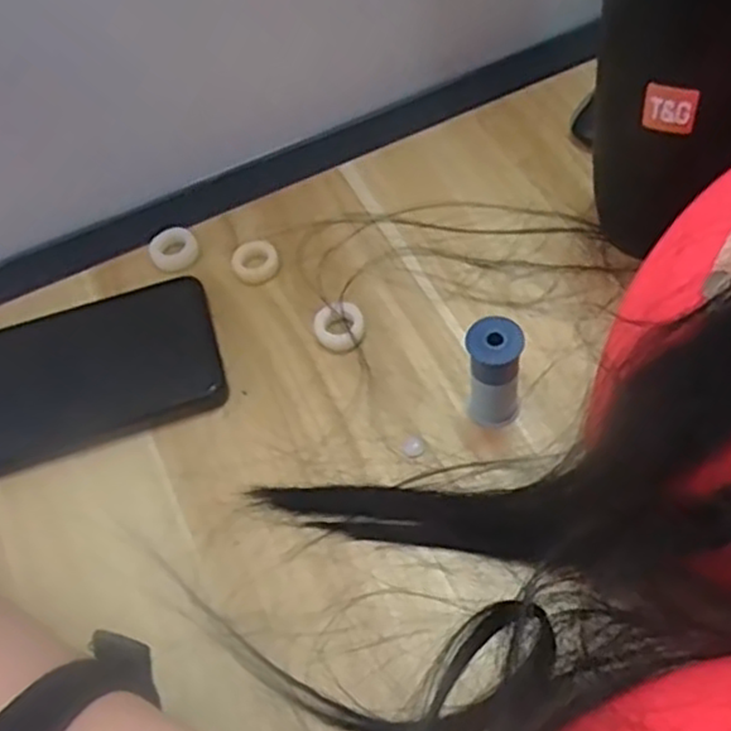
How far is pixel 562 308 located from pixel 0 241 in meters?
0.28

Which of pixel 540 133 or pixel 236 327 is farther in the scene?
pixel 540 133

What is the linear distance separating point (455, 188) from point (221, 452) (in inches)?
7.16

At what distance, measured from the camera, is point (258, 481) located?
32.4 cm

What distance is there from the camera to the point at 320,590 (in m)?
0.29

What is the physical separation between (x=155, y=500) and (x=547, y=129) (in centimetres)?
27.5

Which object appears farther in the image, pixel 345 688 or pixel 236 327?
pixel 236 327

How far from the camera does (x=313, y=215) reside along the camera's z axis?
409mm

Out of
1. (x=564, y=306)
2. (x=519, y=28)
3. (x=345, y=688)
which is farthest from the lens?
(x=519, y=28)

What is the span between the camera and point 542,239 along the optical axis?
1.238 feet

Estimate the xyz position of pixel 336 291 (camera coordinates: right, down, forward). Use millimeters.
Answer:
(-13, -35, 371)

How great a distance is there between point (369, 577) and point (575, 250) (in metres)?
0.19

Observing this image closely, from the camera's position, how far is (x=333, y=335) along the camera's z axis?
1.172ft

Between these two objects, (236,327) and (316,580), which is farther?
(236,327)

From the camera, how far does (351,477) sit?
320 mm

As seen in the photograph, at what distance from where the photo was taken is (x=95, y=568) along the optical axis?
30.8 centimetres

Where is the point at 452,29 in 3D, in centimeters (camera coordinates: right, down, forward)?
(5.0, -18.6, 43.6)

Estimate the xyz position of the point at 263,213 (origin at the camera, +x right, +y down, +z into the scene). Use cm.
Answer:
(-5.2, -7.9, 41.3)

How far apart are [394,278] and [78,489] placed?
0.559 feet

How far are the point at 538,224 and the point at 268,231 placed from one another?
0.452 ft

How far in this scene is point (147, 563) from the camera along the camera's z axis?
0.31m

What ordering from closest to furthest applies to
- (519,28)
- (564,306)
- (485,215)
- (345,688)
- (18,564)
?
(345,688)
(18,564)
(564,306)
(485,215)
(519,28)

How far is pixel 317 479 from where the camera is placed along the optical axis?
0.32 m
